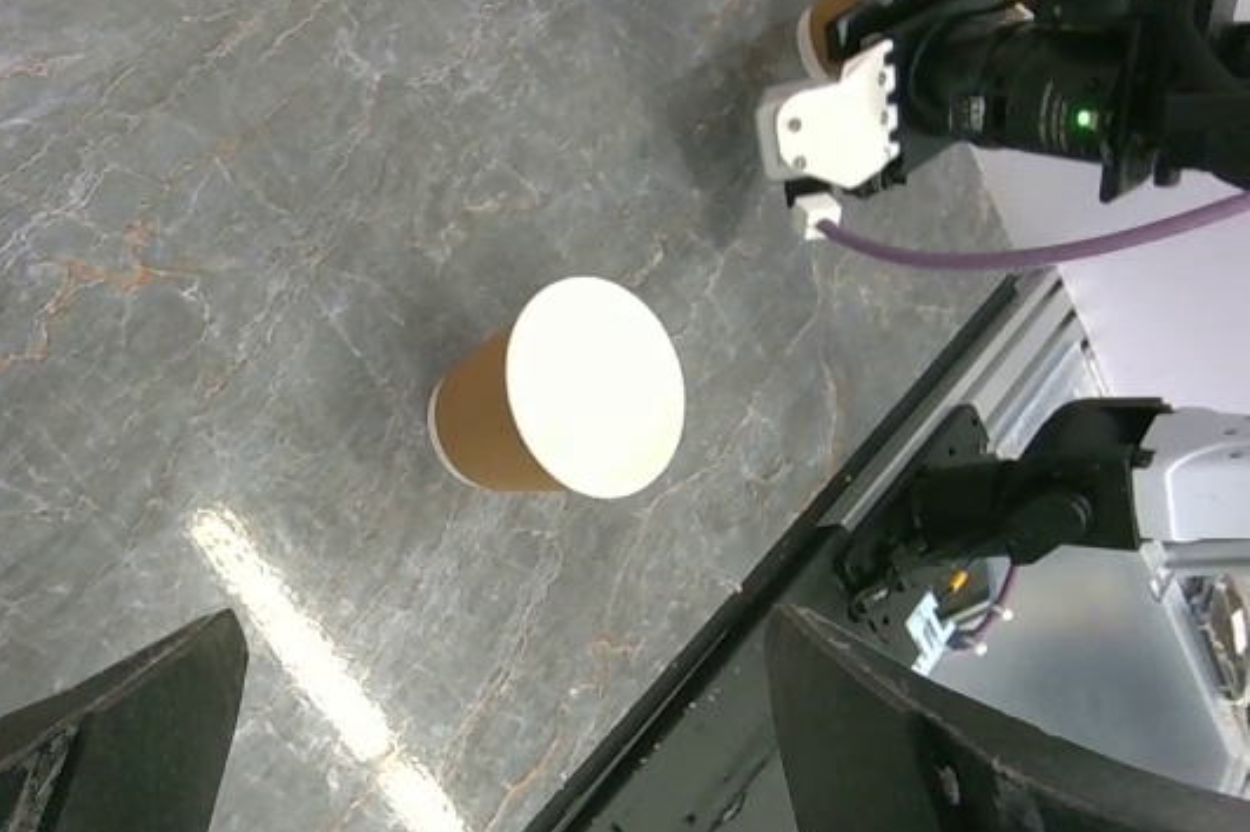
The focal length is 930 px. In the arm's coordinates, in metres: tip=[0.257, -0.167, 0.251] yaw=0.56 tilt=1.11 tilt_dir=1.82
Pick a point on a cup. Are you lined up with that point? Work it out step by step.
Cup: at (569, 403)
Where the gripper would land, going straight down: (174, 640)
Gap right in the picture ≈ 0.125 m
Gap up in the picture ≈ 0.090 m
Picture right, in the arm's axes = (cos(yaw), sin(yaw)) = (cos(0.56), sin(0.56)) = (0.847, 0.531)
Picture up, in the arm's axes = (-sin(yaw), cos(yaw)) = (-0.531, 0.847)
Move = gap right × picture right + gap up × picture up = 0.125 × (0.847, 0.531) + 0.090 × (-0.531, 0.847) = (0.058, 0.143) m
Goal = tip + move = (0.257, -0.167) + (0.058, 0.143) = (0.315, -0.024) m
Distance to move = √(0.058² + 0.143²) = 0.154 m
Lined up (within 0.02 m)? 0.154 ≥ 0.02, so no
